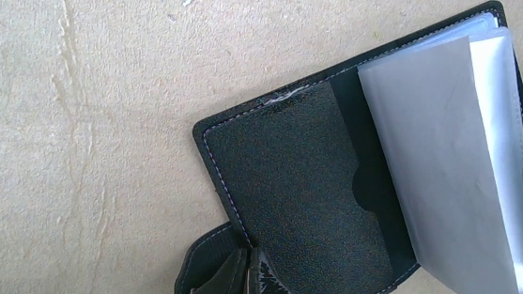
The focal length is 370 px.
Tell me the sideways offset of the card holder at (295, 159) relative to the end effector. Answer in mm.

right: 19

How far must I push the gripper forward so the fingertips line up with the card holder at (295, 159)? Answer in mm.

31

